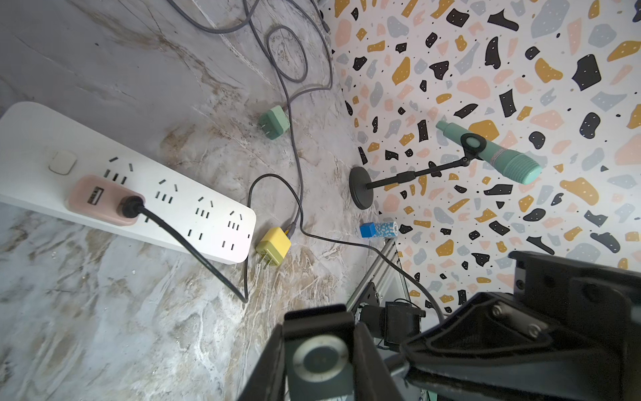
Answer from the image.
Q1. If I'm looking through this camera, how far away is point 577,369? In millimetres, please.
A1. 97 mm

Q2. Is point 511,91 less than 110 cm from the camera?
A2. yes

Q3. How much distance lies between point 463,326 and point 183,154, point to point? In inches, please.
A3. 12.9 in

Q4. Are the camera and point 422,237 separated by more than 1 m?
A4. no

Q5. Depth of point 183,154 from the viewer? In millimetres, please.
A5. 288 mm

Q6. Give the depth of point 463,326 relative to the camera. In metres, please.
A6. 0.138 m

